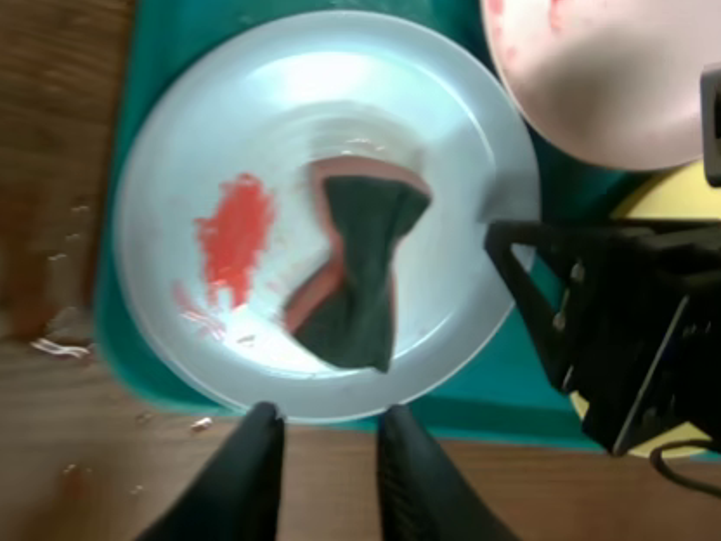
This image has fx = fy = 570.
Q: Looking at this photo, which direction (right or left) should the gripper shift to line up with the sponge?
A: Right.
Q: Quick check: if the gripper pushes 30 cm straight ahead, do the fingertips stop short of the sponge?
A: No.
